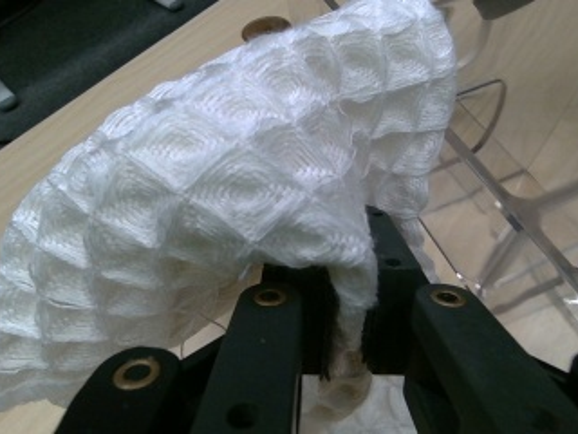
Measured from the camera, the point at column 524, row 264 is 0.223 m away.
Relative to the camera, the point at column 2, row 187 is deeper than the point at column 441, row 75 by 0.217 m.
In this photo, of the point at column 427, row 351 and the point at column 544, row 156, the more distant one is the point at column 544, row 156.
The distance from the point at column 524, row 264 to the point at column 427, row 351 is 0.193 m.
